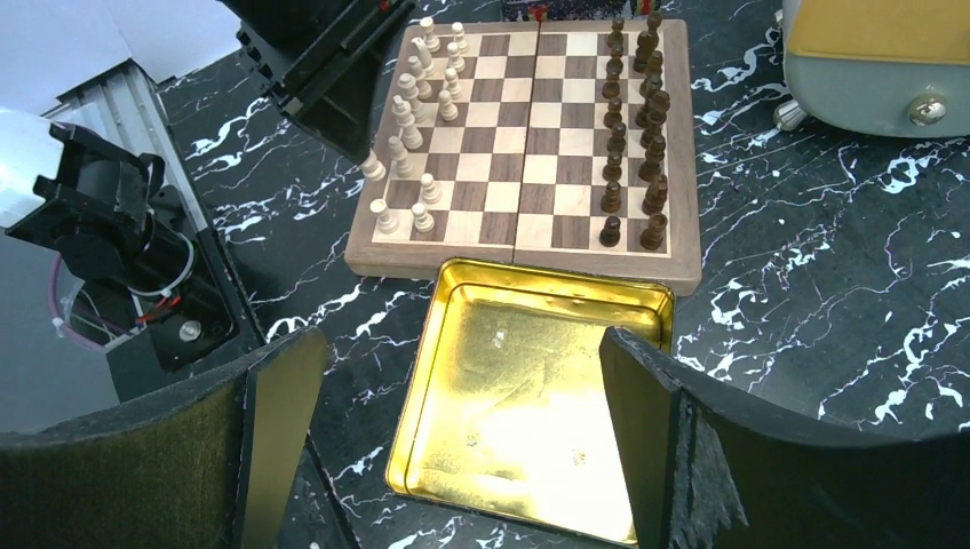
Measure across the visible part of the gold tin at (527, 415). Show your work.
Actual size: about 17.5 cm
Edges: (509, 516), (554, 269)
Size in pixels = sqrt((554 - 509)^2 + (516 - 269)^2) = 251 px
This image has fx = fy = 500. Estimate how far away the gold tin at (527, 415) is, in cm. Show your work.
Distance from the camera = focal length * actual size / size in pixels = 500 * 17.5 / 251 = 34.9 cm
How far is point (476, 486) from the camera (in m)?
0.348
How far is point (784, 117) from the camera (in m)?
0.433
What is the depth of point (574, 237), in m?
0.398
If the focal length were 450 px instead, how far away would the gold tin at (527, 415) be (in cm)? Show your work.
Distance from the camera = focal length * actual size / size in pixels = 450 * 17.5 / 251 = 31.4 cm
